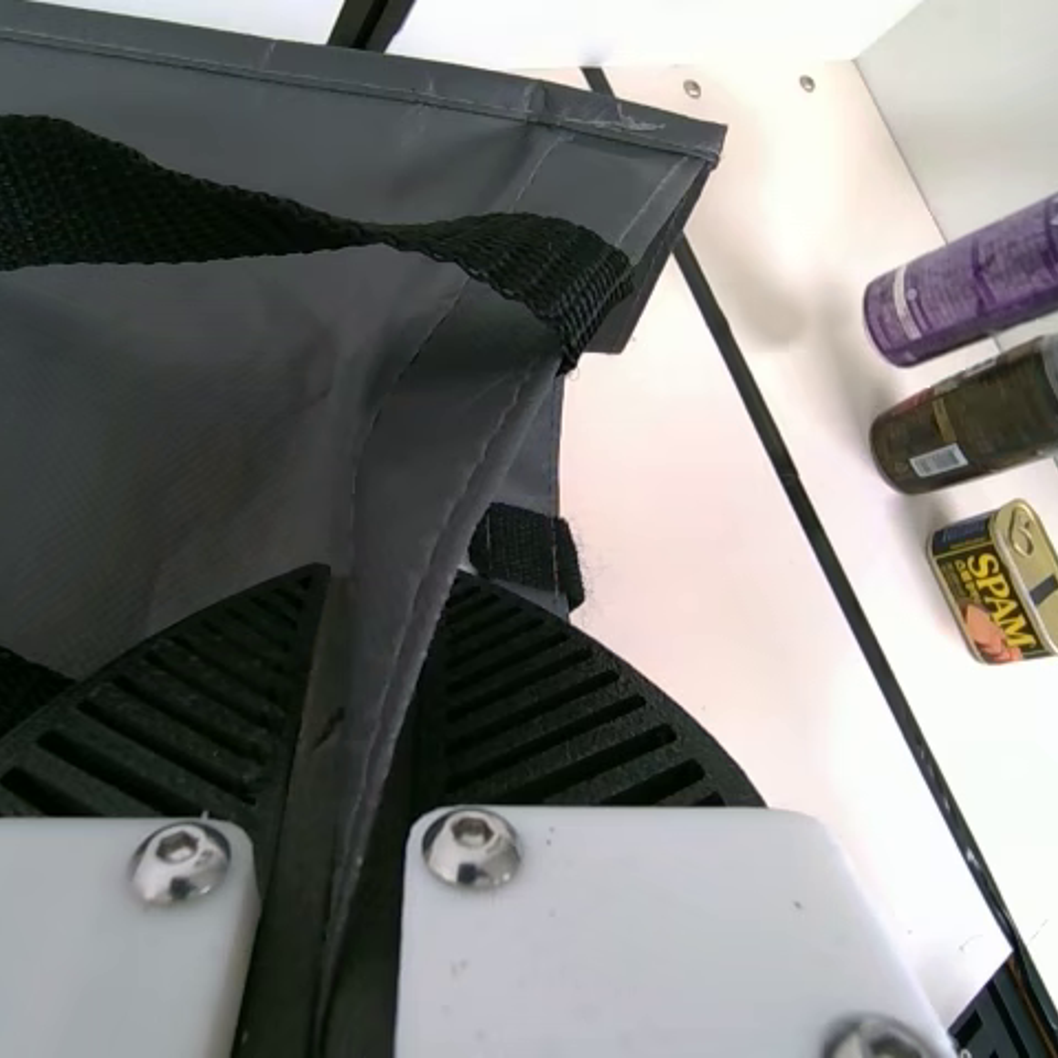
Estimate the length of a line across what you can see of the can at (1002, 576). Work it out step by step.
Real span ≈ 9.3 cm
Opposite edges: (976, 516), (1037, 655)
Span in the image = sqrt((1037 - 976)^2 + (655 - 516)^2) = 152 px
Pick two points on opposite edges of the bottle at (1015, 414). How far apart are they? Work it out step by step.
Real span ≈ 6.4 cm
Opposite edges: (996, 357), (1030, 459)
Span in the image = sqrt((1030 - 996)^2 + (459 - 357)^2) = 108 px
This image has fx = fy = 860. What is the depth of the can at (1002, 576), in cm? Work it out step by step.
Depth = focal length * real span / span in the image = 860 * 9.3 / 152 = 52.6 cm
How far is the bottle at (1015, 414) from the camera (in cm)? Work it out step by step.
Depth = focal length * real span / span in the image = 860 * 6.4 / 108 = 51.0 cm
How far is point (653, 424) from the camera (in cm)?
49.3
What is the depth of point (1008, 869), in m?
0.523
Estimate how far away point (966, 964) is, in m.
0.484
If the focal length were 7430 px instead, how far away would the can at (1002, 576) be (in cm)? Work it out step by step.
Depth = focal length * real span / span in the image = 7430 * 9.3 / 152 = 454.6 cm
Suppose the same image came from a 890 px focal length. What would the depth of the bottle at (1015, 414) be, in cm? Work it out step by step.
Depth = focal length * real span / span in the image = 890 * 6.4 / 108 = 52.7 cm
